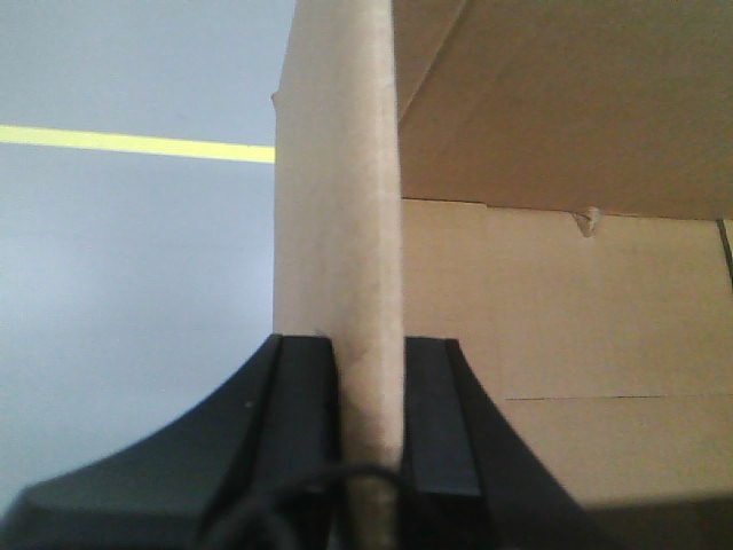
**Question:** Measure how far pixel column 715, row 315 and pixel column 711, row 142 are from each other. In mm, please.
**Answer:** 142

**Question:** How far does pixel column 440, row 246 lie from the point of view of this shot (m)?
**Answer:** 0.372

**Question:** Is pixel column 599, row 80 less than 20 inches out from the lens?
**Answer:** yes

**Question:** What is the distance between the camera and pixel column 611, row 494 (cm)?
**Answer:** 34.2

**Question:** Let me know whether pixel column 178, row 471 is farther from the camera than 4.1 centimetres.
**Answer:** yes

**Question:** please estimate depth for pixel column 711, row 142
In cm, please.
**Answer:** 32.6

